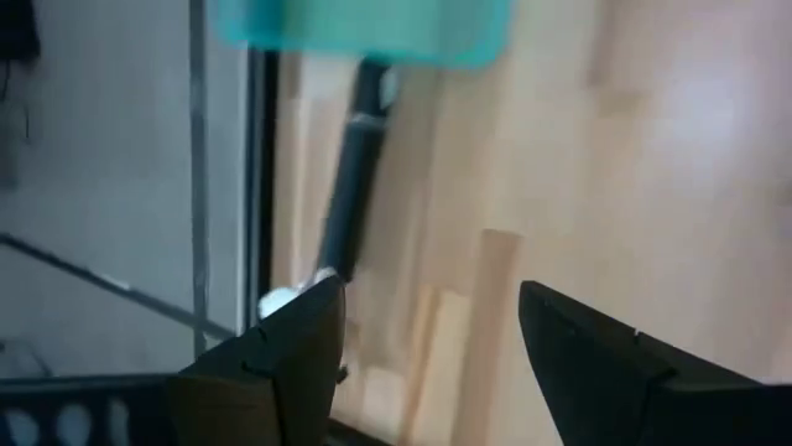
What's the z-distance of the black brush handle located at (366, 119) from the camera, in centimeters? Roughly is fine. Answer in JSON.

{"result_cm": 29}

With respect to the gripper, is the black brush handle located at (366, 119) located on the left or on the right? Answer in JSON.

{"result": "left"}

